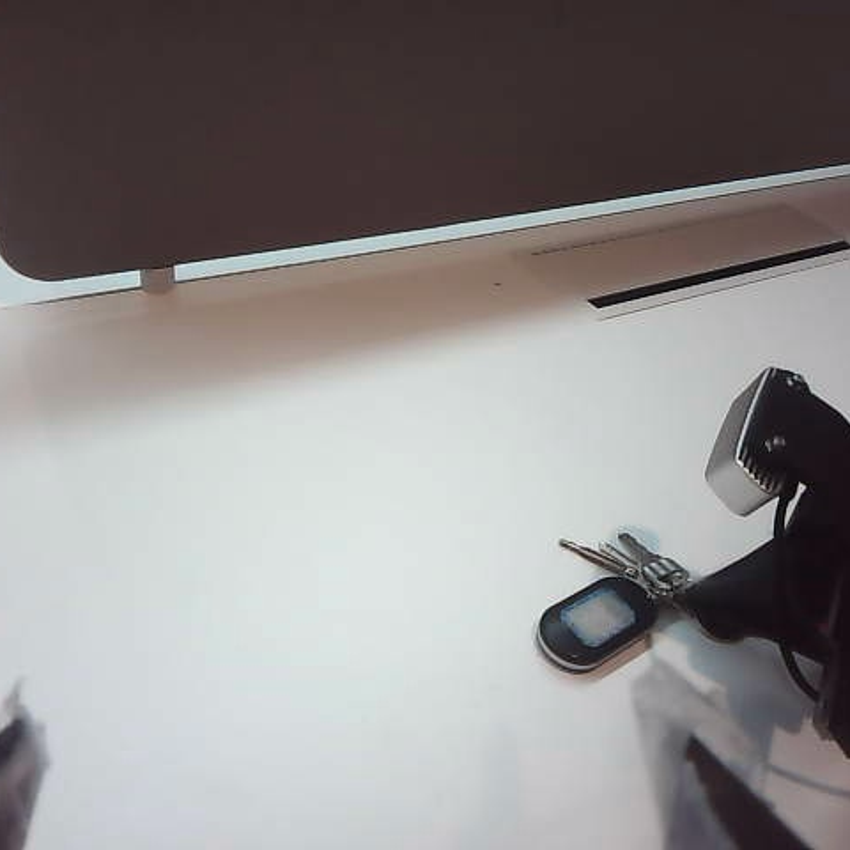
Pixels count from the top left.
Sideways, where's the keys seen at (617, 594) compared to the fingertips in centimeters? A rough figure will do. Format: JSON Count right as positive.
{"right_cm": 11}
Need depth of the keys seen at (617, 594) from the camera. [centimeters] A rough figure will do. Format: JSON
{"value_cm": 42}
